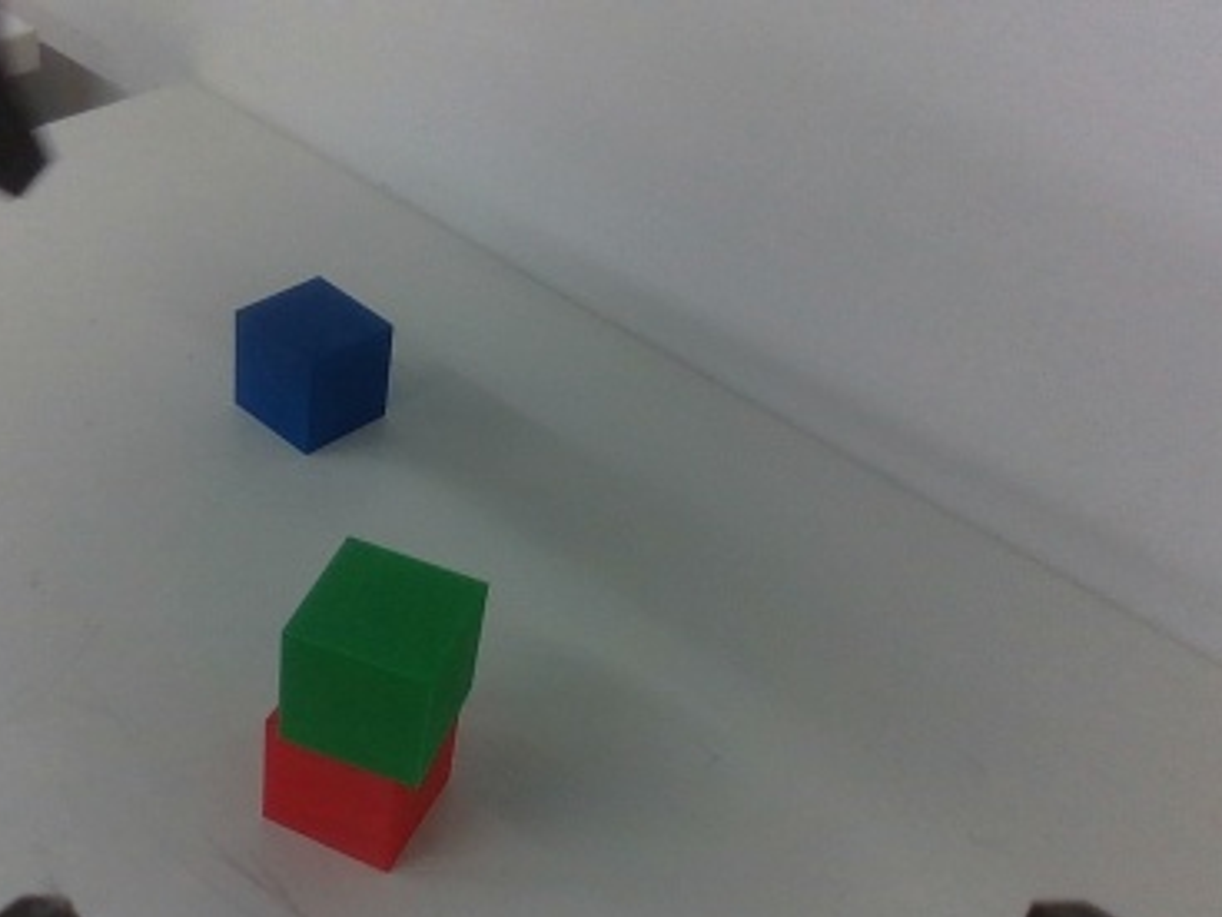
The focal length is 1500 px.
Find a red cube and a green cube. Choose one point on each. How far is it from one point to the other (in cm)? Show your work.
Red cube: pixel (340, 802), depth ≈ 50.7 cm
Green cube: pixel (380, 646), depth ≈ 46.2 cm
Gap in the image plane ≈ 5.6 cm
Depth gap = 50.7 - 46.2 = 4.5 cm
Distance = √(gap in the image plane² + depth gap²) = √(5.6² + 4.5²) = 7.2 cm
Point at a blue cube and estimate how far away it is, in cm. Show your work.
Position in the image: (313, 337)
Edge pixels: (313, 280), (313, 450)
Size in the image = 450 - 280 = 170 px
Actual size ≈ 7.8 cm
Depth = focal length × actual size / size in the image = 1500 × 7.8 / 170 = 68.8 cm
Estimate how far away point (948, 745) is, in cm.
59.7
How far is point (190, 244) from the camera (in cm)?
80.2
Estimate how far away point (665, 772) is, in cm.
56.8
